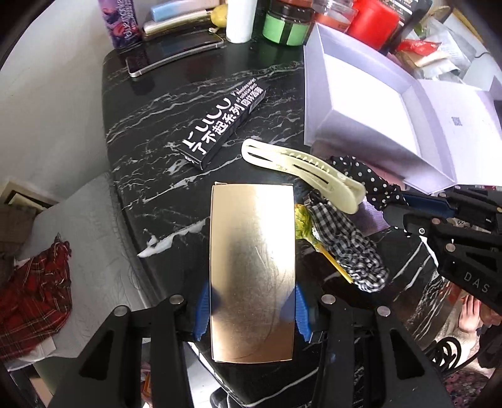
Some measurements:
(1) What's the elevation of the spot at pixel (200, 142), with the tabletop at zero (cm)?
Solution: It's 1.9 centimetres up.
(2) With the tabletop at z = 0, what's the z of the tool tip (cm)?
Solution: The tips are 2.3 centimetres up.
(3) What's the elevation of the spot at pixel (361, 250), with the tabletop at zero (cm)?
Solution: It's 3.8 centimetres up.
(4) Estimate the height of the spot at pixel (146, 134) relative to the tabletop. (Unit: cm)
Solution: Its height is 0.0 centimetres.
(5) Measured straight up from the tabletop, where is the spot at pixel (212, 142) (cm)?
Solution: It's 1.9 centimetres up.
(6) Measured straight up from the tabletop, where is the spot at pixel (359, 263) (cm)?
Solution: Its height is 3.8 centimetres.
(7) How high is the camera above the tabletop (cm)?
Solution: The camera is at 15.7 centimetres.
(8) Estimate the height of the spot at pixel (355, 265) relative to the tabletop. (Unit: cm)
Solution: It's 3.6 centimetres up.
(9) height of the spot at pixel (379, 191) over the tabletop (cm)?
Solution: Its height is 4.5 centimetres.
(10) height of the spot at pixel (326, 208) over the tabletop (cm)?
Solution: Its height is 2.4 centimetres.
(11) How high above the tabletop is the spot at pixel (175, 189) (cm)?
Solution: Its height is 0.0 centimetres.
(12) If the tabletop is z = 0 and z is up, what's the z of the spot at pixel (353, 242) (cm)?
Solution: It's 3.7 centimetres up.
